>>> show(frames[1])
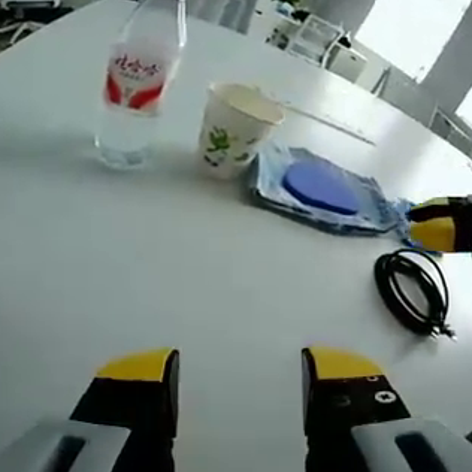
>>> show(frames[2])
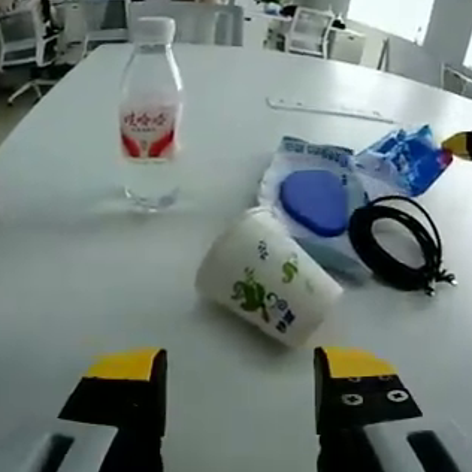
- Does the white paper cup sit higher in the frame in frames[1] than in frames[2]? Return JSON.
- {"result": "yes"}
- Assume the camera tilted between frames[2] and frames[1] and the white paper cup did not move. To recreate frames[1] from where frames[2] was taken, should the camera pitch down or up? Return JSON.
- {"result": "down"}
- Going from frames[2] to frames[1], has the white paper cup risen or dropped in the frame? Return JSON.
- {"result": "risen"}
